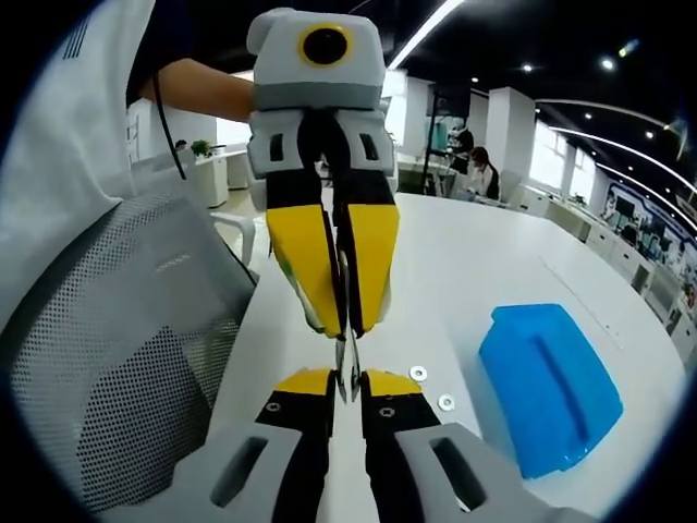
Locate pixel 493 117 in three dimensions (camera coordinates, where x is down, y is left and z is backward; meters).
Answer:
(-2.784, -2.670, -2.981)

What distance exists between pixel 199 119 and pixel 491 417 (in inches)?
218.02

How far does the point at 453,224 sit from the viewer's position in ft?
1.75

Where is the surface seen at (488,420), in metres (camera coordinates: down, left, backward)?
(0.129, -0.117, -0.136)

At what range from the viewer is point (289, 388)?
0.267ft

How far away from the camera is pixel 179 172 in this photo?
18.2 cm

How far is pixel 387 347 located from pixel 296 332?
8.9cm

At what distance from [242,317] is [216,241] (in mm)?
96

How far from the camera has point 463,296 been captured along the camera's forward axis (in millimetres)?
284

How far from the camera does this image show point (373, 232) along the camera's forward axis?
0.08 metres

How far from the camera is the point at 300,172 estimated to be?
90mm

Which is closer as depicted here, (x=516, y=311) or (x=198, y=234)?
(x=516, y=311)

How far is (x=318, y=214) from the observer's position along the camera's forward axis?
0.08 meters

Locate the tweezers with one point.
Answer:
(340, 351)

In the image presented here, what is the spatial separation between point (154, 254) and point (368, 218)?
0.630 feet

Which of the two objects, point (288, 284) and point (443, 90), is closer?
point (288, 284)

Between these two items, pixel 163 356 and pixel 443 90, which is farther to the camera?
pixel 443 90

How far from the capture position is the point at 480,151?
1.77 metres
